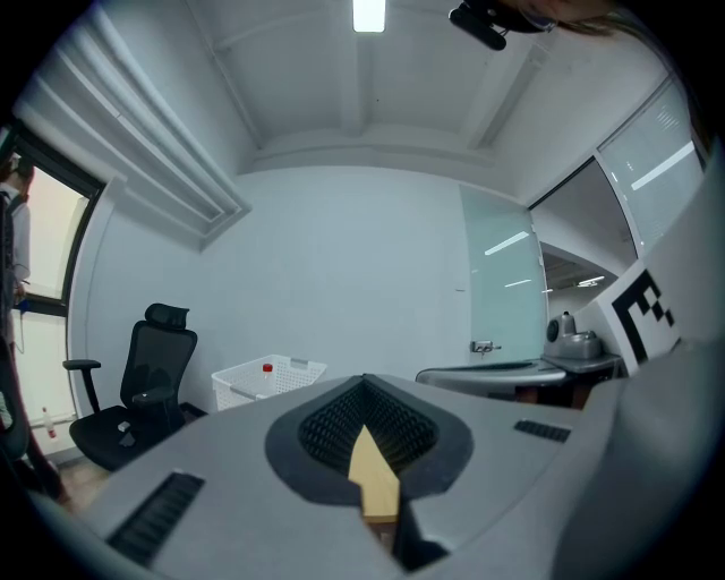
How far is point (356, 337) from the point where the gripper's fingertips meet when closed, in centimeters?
107.8

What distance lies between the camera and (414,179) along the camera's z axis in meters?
1.420

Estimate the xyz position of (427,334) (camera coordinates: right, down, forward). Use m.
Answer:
(0.463, 0.317, 1.165)

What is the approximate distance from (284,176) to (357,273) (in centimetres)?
124.9

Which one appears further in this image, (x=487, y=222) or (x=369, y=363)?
(x=487, y=222)

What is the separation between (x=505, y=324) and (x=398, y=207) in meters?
1.351

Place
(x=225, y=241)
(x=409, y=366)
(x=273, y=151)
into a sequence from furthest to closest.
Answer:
(x=273, y=151), (x=225, y=241), (x=409, y=366)

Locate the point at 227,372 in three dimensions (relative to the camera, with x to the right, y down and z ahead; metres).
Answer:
(-0.413, 0.248, 0.410)

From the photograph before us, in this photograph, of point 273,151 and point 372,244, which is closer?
point 372,244

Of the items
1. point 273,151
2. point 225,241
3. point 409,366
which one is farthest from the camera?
point 273,151

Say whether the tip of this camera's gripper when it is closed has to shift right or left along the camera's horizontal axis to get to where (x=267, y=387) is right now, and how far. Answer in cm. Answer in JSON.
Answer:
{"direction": "left", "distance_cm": 40.8}

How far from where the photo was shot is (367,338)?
115.4 centimetres

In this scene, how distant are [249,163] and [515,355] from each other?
3445 millimetres

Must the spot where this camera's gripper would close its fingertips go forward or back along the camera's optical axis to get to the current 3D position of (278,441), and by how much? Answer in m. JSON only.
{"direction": "back", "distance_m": 0.065}

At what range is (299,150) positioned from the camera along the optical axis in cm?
162.5

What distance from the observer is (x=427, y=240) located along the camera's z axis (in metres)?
1.300

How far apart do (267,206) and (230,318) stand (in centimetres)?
102.2

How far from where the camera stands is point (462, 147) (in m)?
1.686

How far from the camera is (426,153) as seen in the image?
5.453 feet

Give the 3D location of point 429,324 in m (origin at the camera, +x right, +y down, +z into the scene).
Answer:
(0.484, 0.246, 1.180)

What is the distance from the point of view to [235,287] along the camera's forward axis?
1200mm

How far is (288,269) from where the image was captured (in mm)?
1235

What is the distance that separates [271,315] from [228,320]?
1.320ft

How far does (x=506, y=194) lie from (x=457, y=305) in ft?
5.130

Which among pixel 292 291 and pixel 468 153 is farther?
pixel 468 153

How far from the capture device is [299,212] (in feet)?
4.358

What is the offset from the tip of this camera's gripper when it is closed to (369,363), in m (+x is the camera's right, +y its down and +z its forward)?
(0.038, 0.445, 1.012)
